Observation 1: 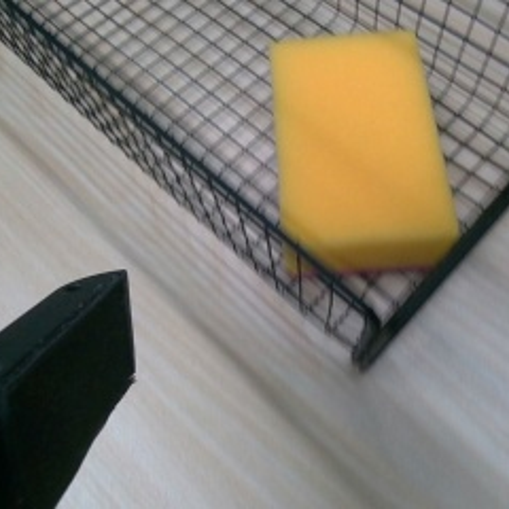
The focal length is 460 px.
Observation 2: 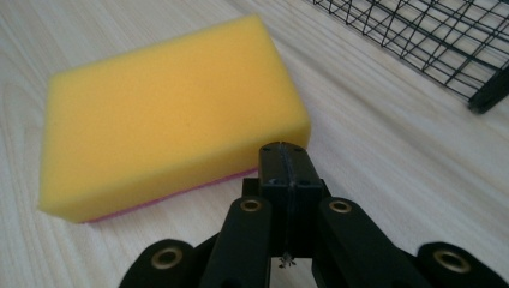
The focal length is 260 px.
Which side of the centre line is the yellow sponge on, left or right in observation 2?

Left.

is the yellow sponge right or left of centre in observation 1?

Right.

